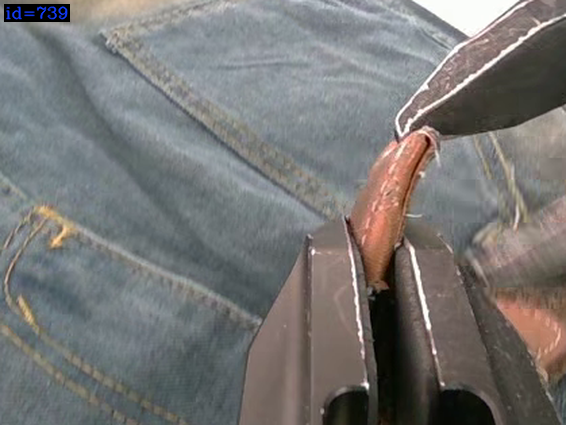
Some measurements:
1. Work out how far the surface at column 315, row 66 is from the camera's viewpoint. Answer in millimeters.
~258mm.
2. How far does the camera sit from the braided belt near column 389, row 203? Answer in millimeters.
~79mm.
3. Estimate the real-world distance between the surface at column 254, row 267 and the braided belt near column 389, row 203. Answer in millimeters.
~107mm.
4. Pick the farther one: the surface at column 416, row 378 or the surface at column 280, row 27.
The surface at column 280, row 27.
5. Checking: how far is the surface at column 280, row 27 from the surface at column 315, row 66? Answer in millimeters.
~37mm.
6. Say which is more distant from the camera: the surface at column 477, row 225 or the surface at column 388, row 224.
The surface at column 477, row 225.
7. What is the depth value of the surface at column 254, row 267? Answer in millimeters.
~182mm.
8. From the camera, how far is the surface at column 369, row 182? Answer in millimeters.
~85mm.
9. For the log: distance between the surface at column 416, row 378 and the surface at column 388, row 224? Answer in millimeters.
~24mm.
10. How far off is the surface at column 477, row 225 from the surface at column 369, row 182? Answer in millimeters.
~138mm.
